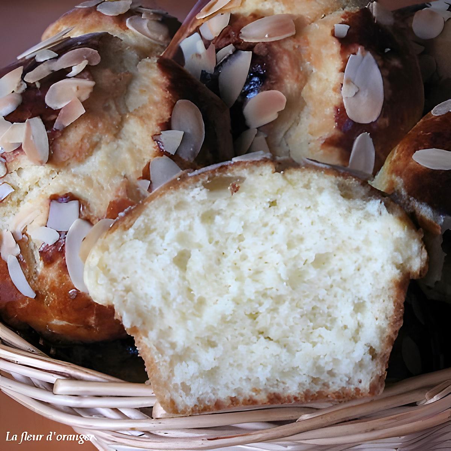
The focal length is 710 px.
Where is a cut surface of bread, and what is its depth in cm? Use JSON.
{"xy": [261, 284], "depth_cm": 16.3}
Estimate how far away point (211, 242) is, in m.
0.163
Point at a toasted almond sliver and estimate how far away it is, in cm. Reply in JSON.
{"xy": [366, 87], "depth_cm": 19.2}
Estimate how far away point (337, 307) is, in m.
0.164
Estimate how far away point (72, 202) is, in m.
0.184
